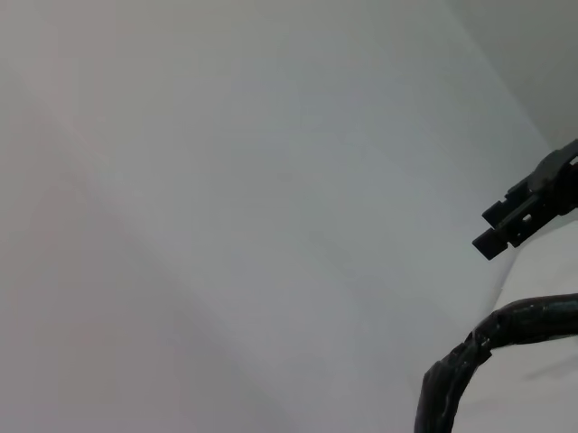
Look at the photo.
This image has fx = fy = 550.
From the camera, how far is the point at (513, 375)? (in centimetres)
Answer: 46.7 centimetres
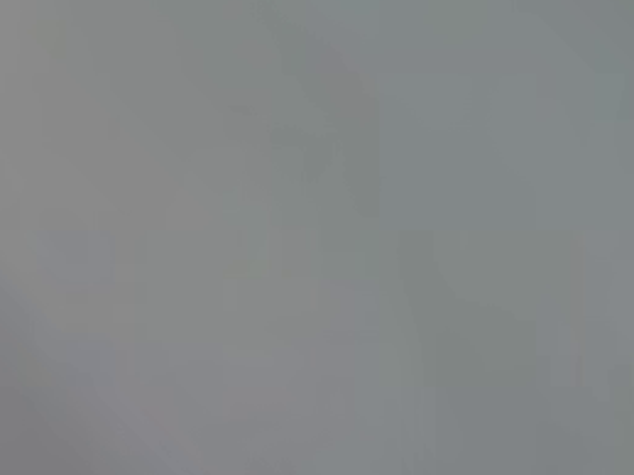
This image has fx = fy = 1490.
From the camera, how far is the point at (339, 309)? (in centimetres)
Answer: 48.5 centimetres
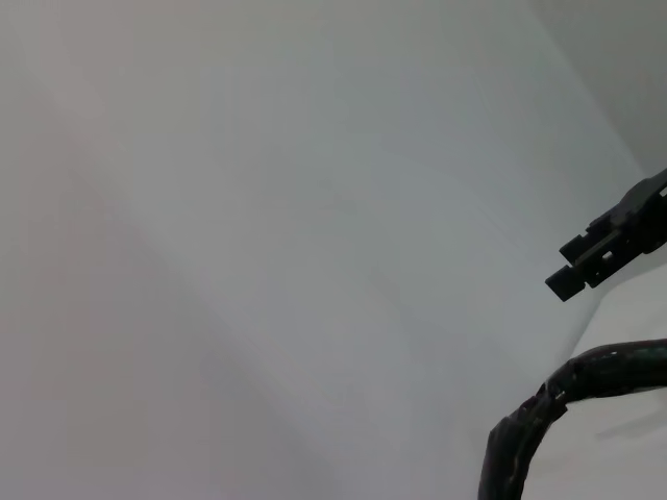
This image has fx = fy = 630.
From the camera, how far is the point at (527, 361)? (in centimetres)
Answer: 57.8 centimetres
